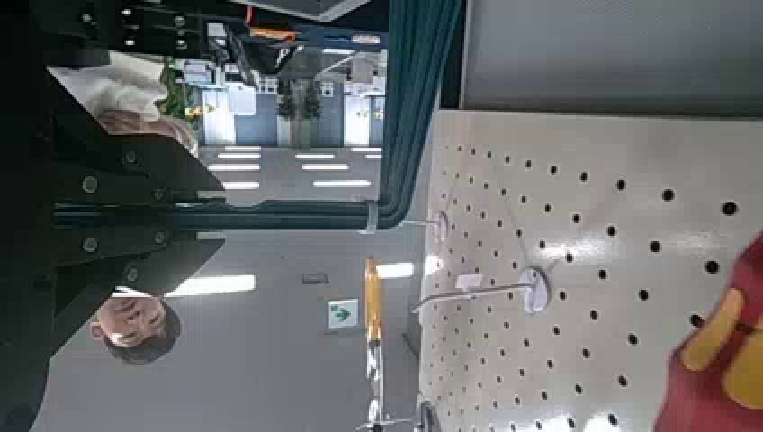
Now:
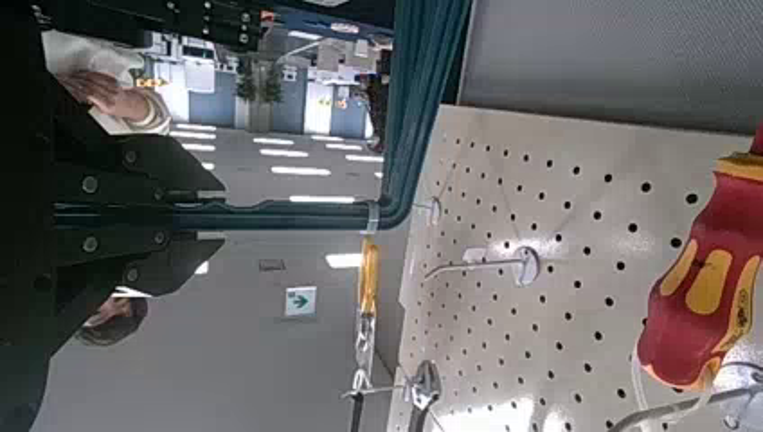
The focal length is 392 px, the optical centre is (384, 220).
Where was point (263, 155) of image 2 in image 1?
[305, 170]
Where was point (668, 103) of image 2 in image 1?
[693, 85]
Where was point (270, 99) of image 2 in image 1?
[310, 116]
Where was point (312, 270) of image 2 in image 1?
[354, 283]
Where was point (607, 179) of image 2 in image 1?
[620, 186]
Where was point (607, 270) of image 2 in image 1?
[627, 300]
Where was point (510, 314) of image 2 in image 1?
[523, 345]
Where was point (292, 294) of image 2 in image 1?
[334, 307]
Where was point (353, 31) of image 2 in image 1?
[374, 41]
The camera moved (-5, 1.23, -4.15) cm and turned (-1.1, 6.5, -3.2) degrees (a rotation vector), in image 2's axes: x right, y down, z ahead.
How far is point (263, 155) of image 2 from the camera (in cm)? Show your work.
In image 1: (305, 170)
Lens distortion: small
With the camera's turn undone = (305, 170) rotated by (1.1, -6.5, 3.2) degrees = (260, 155)
Parallax in x = 260 − 263 = -3 px, too small to triangulate
Estimated depth ≈ 470.4 cm
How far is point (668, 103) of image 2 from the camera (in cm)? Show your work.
In image 1: (693, 85)
Lens distortion: small
With the camera's turn undone = (693, 85) rotated by (1.1, -6.5, 3.2) degrees = (635, 102)
Parallax in x = 635 − 668 = -33 px
Pixels from centre = 635 − 384 = 251 px
Depth = (focal length × move right − pixels from centre × move ahead) / parallax = (392 × (-5) − 251 × (-4.15)) / (-33) = (-1960 − (-1041.65)) / (-33) = -918.35 / (-33) = 27.8 cm
